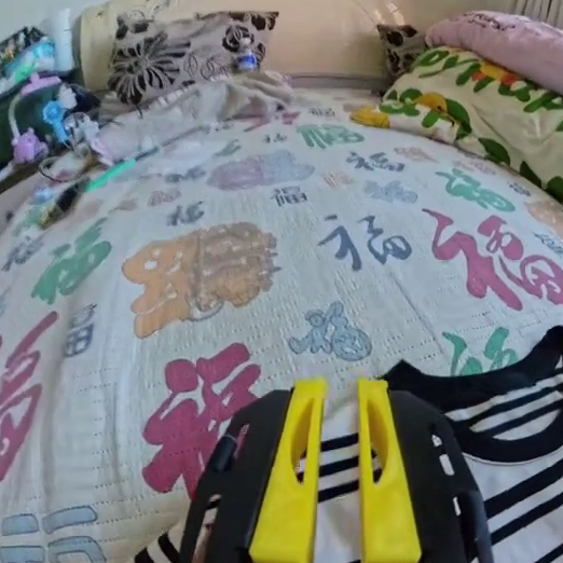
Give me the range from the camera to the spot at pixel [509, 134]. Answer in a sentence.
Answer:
Measured from the camera, the spot at pixel [509, 134] is 66.0 centimeters away.
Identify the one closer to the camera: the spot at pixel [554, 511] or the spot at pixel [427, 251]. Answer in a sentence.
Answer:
From the camera's viewpoint, the closer of the spot at pixel [554, 511] and the spot at pixel [427, 251] is the spot at pixel [554, 511].
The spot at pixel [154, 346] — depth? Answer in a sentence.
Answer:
The range from the camera to the spot at pixel [154, 346] is 29.7 centimeters.
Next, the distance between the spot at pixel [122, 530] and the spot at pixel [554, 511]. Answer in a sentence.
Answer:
From the spot at pixel [122, 530] to the spot at pixel [554, 511] it is 36.1 centimeters.
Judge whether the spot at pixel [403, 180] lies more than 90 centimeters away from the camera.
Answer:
no
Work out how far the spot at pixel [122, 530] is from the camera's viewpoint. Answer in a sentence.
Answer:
Relative to the camera, the spot at pixel [122, 530] sits at a depth of 16.6 centimeters.
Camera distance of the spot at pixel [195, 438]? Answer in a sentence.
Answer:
The depth of the spot at pixel [195, 438] is 22.2 centimeters.
